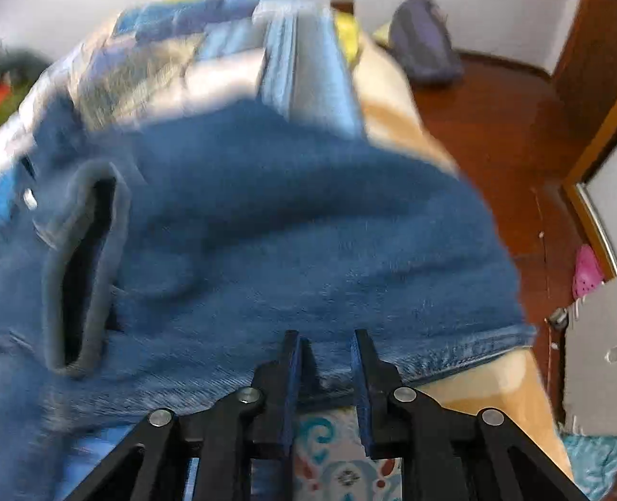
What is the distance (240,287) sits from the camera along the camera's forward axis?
12.6 cm

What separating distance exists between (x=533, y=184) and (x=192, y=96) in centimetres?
114.7

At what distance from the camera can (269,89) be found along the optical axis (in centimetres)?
22.5

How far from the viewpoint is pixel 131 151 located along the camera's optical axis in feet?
0.447

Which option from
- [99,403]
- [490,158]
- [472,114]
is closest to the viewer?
[99,403]

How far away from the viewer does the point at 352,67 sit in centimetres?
33.7

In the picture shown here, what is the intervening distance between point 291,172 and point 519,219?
97.9 centimetres

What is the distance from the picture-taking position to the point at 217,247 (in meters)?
0.129

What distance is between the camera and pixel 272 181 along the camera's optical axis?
12.9 cm

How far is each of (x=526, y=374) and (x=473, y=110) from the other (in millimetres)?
1316

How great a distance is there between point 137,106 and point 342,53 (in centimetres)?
23.1

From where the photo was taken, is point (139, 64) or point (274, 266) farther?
point (139, 64)

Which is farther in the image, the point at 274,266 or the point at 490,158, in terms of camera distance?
the point at 490,158

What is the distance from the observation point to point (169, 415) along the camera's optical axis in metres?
0.061

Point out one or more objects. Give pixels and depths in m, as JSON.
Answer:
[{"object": "tan blanket", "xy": [479, 395], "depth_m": 0.118}]

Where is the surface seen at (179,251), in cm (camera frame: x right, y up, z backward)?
(-5.8, 0.0, -12.4)

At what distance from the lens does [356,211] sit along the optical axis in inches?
5.65

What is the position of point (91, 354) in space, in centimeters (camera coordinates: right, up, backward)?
(-10.2, -4.7, -10.2)
